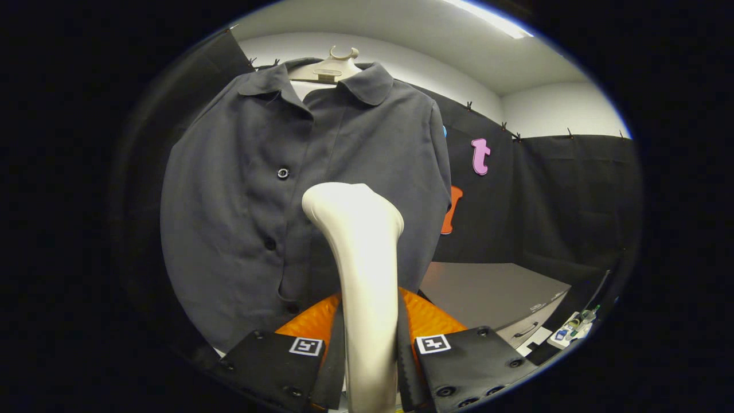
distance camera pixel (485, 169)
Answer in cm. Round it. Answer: Around 117 centimeters
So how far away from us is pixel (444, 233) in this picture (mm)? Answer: Around 1143 millimeters
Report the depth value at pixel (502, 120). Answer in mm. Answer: Around 1483 millimeters
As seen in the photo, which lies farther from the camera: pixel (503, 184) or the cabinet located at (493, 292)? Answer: Pixel (503, 184)
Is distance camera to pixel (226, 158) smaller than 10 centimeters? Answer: No
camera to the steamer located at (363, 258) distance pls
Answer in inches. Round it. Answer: Around 4 inches
